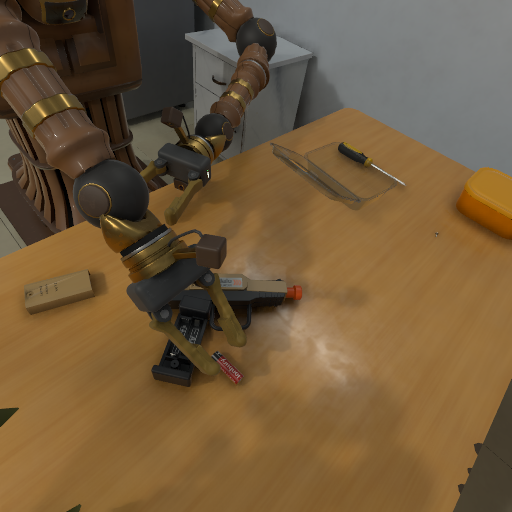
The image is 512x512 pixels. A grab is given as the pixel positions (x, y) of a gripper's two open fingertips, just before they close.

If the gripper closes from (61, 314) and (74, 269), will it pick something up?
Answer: Yes

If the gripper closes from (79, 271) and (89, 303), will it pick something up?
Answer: Yes

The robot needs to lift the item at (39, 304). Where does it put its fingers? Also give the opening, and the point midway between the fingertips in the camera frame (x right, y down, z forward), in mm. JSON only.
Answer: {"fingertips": [[51, 316], [72, 271]], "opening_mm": 76, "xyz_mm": [-276, 53, 462]}

